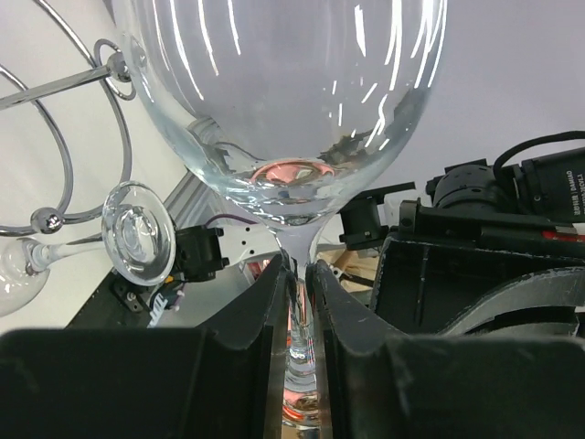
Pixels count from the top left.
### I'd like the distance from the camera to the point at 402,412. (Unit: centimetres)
Roughly 3.1 cm.

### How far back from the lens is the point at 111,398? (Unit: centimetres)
Its depth is about 3.0 cm.

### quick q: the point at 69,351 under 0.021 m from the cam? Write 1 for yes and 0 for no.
0

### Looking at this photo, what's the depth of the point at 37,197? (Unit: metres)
It's 0.438 m away.

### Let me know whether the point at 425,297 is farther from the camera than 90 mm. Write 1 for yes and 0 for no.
1

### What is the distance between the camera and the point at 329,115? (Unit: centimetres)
9.4 cm from the camera.

